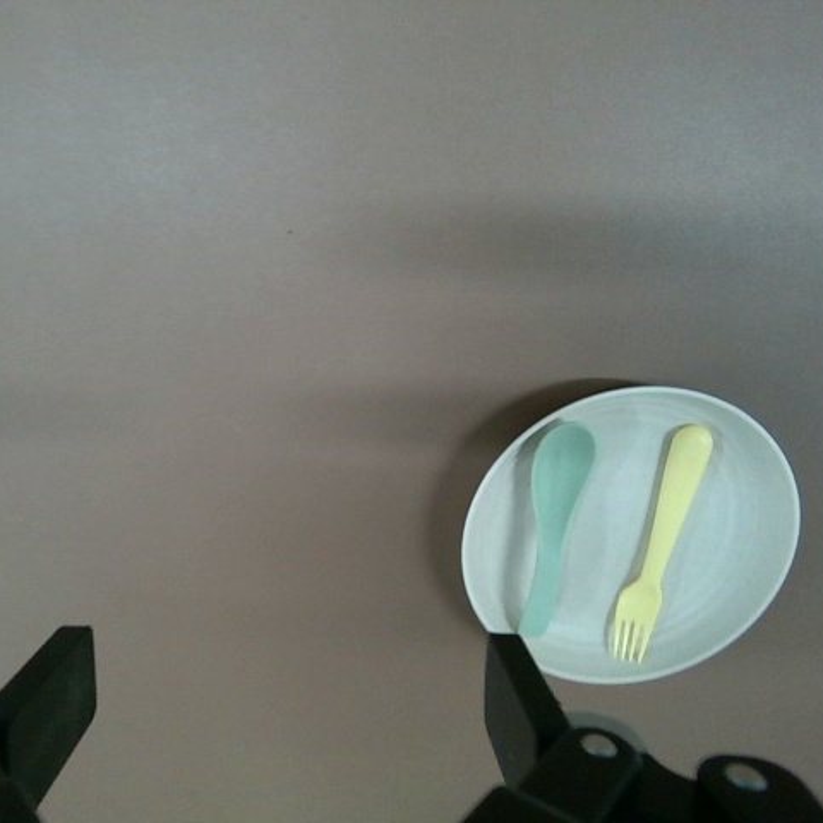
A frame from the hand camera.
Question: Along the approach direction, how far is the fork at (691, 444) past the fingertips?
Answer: Estimated 23.3 centimetres.

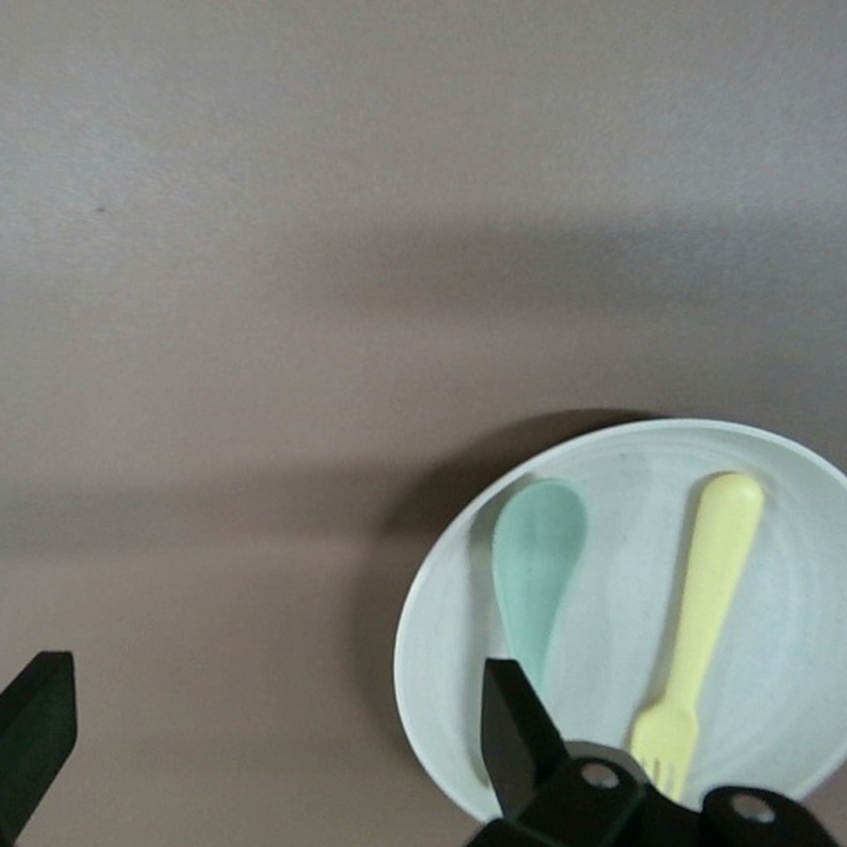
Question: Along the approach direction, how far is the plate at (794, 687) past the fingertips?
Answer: Estimated 13.0 centimetres.

